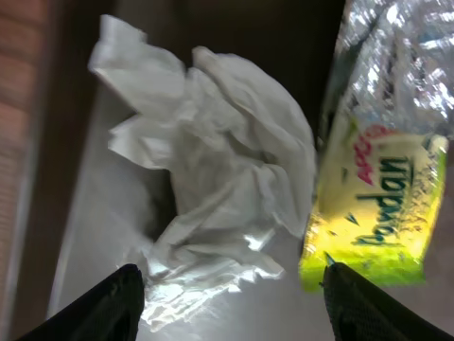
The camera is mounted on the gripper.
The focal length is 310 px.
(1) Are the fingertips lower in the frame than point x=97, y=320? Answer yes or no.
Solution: no
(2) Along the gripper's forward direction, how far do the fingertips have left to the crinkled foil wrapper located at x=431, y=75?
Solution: 37 millimetres
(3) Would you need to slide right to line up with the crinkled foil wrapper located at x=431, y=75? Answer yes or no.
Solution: yes
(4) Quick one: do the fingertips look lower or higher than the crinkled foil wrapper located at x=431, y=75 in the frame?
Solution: lower
